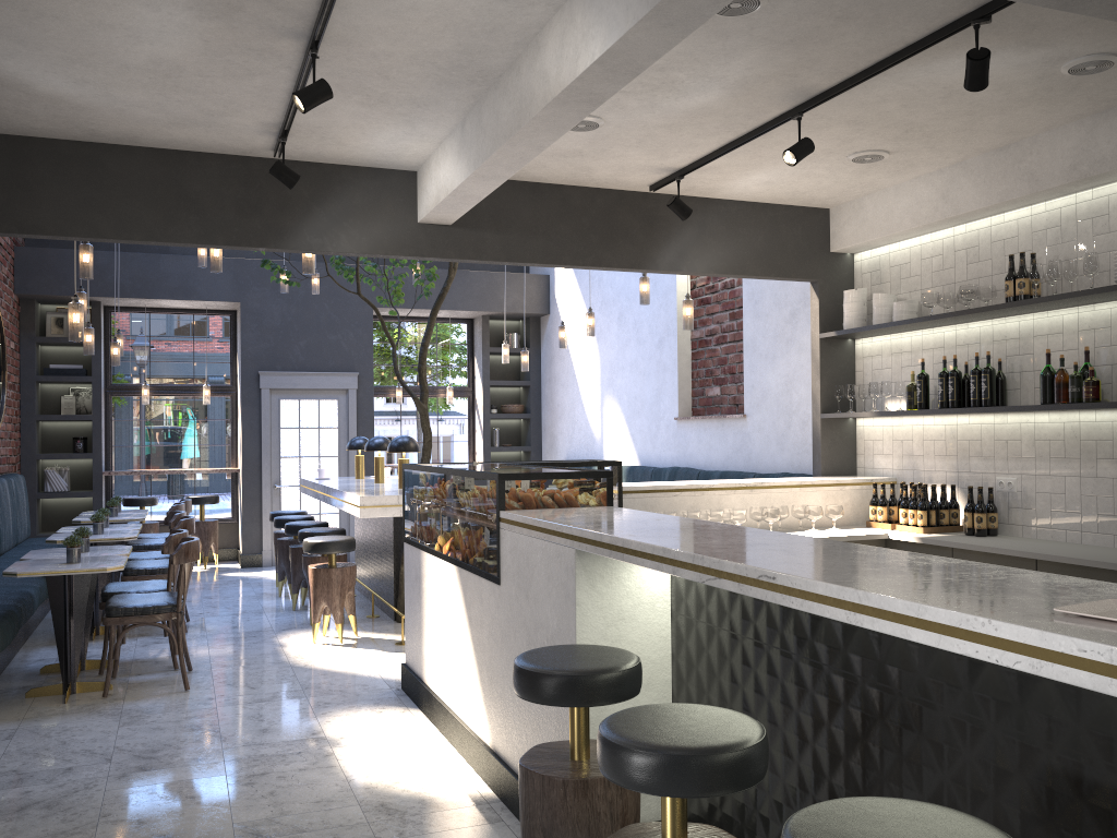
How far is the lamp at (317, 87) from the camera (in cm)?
377.3
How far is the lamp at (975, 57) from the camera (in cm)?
357.8
